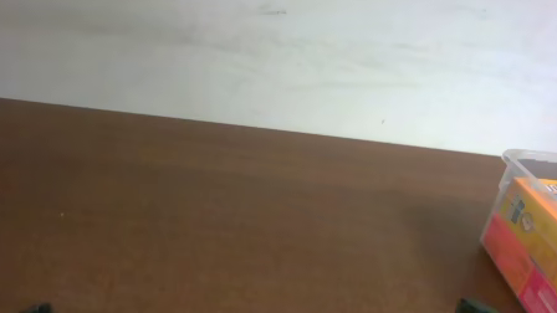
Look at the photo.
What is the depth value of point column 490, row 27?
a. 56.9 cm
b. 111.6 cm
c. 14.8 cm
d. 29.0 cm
a.

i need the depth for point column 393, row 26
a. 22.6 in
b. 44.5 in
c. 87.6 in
a.

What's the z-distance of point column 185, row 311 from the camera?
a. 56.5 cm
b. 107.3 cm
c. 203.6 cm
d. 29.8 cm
d.

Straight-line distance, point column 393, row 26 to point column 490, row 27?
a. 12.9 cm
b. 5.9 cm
a.

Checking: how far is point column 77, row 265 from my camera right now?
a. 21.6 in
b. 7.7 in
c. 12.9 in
c.

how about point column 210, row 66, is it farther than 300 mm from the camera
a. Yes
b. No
a.

